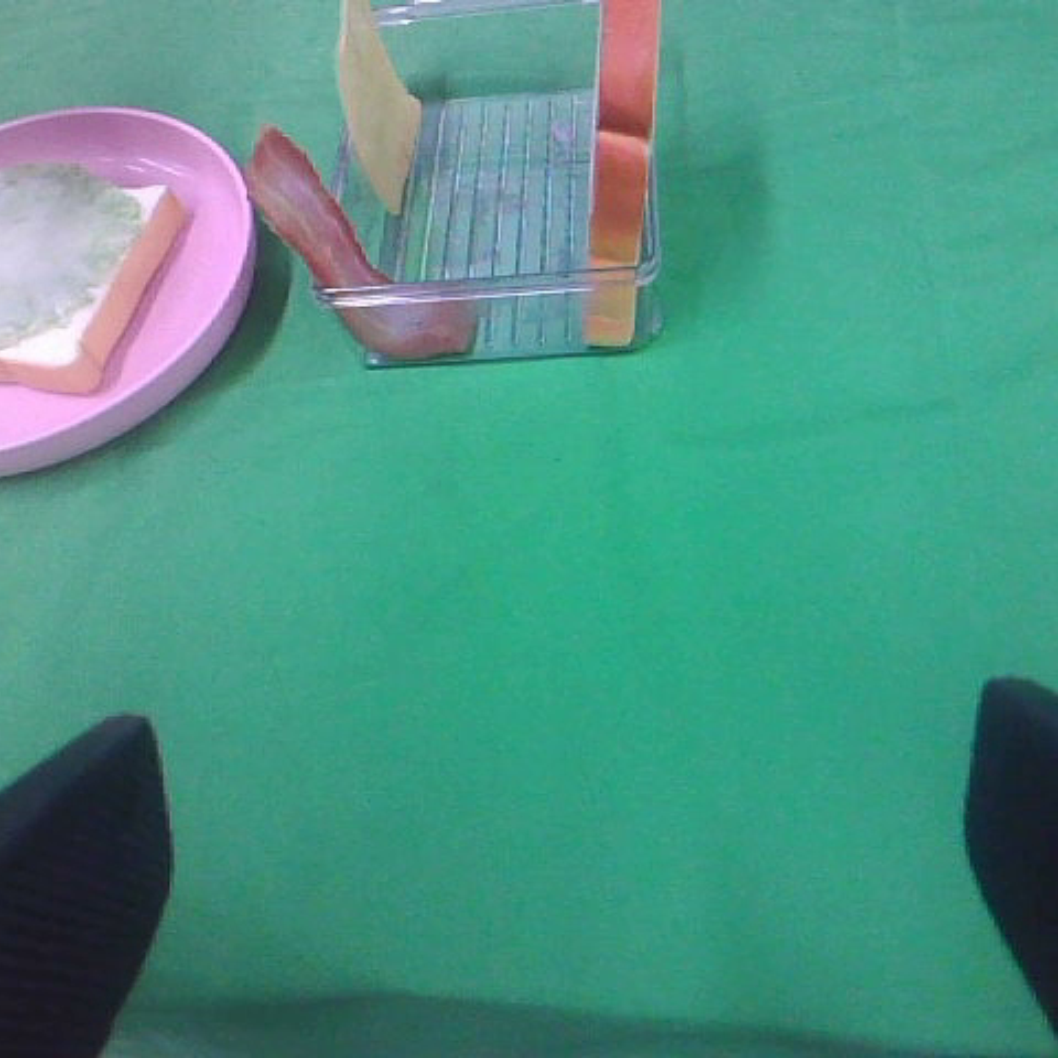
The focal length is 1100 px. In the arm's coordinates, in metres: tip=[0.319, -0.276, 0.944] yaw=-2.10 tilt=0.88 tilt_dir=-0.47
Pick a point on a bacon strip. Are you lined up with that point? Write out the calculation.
Bacon strip: at (289, 192)
Going straight down, the gripper lands at: (579, 981)
Error right in the image ~ -0.098 m
Error up in the image ~ 0.258 m
Image right, in the arm's axes = (cos(yaw), sin(yaw)) = (cos(-2.10), sin(-2.10)) = (-0.505, -0.863)
Image up, in the arm's axes = (-sin(yaw), cos(yaw)) = (0.863, -0.505)
Move = error right * image right + error up * image up = -0.098 * (-0.505, -0.863) + 0.258 * (0.863, -0.505) = (0.272, -0.046) m
Goal = tip + move = (0.319, -0.276) + (0.272, -0.046) = (0.591, -0.322) m
Length of the move = sqrt(0.272**2 + (-0.046)**2) = 0.276 m
Lined up (within 0.02 m)? 0.276 >= 0.02, so no
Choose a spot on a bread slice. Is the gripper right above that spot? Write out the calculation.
Bread slice: at (58, 358)
Going straight down, the gripper lands at: (579, 981)
Error right in the image ~ -0.199 m
Error up in the image ~ 0.228 m
Image right, in the arm's axes = (cos(yaw), sin(yaw)) = (cos(-2.10), sin(-2.10)) = (-0.505, -0.863)
Image up, in the arm's axes = (-sin(yaw), cos(yaw)) = (0.863, -0.505)
Move = error right * image right + error up * image up = -0.199 * (-0.505, -0.863) + 0.228 * (0.863, -0.505) = (0.297, 0.057) m
Goal = tip + move = (0.319, -0.276) + (0.297, 0.057) = (0.616, -0.219) m
Length of the move = sqrt(0.297**2 + 0.057**2) = 0.302 m
Lined up (within 0.02 m)? 0.302 >= 0.02, so no
